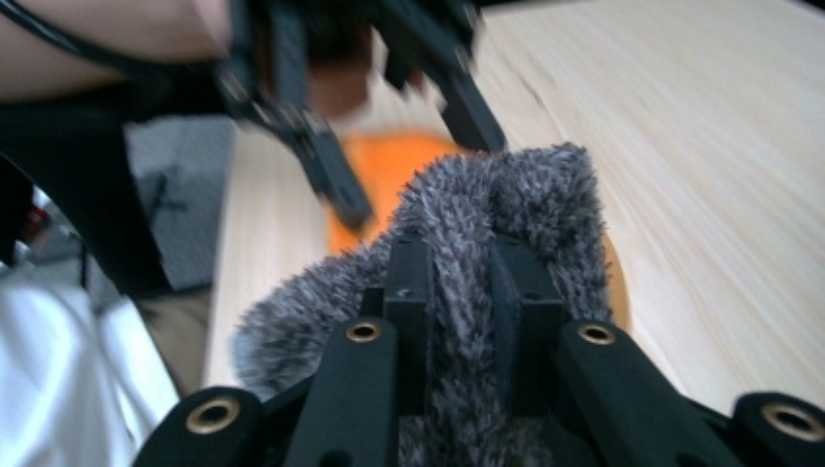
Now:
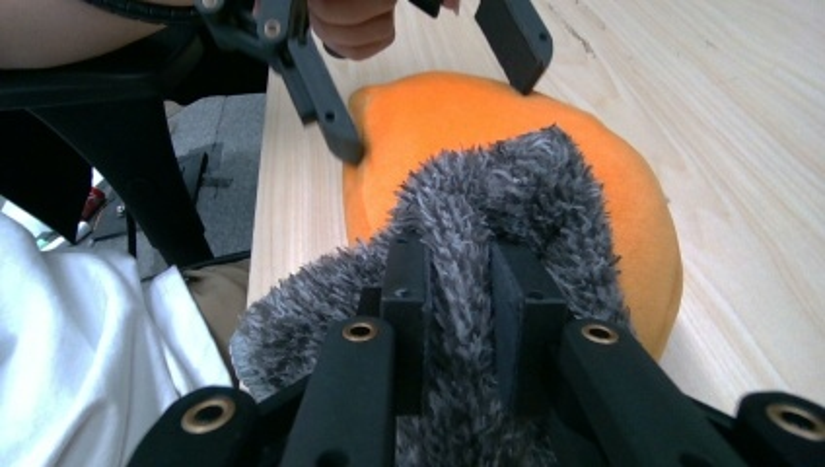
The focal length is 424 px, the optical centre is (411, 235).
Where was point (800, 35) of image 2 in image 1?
[715, 101]
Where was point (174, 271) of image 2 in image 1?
[128, 303]
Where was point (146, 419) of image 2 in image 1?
[94, 463]
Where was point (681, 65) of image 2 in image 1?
[620, 121]
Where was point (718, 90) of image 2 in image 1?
[650, 146]
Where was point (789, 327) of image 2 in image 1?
[706, 364]
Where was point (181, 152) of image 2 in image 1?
[139, 175]
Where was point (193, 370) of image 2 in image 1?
[147, 409]
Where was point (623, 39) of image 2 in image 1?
[570, 94]
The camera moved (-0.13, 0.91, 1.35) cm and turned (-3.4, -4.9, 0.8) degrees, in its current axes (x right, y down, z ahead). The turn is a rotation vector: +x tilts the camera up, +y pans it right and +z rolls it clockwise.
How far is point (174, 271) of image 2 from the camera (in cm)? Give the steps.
In image 1: (128, 303)
Lens distortion: small
With the camera's turn undone = (128, 303) rotated by (3.4, 4.9, -0.8) degrees = (180, 278)
Disparity in y = 278 - 271 = 7 px, too small to triangulate
Depth ≈ 34.9 cm
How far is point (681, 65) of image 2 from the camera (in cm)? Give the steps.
In image 1: (620, 121)
Lens distortion: small
With the camera's turn undone = (620, 121) rotated by (3.4, 4.9, -0.8) degrees = (670, 84)
Disparity in y = 84 - 65 = 19 px
Pixels from centre = 84 - 235 = -151 px
Depth = (focal length * move down - pixels from centre * move ahead) / disparity = (424 * 0.91 - (-151) * 1.35) / 19 = (385.84 - (-203.85)) / 19 = 589.69 / 19 = 31.0 cm
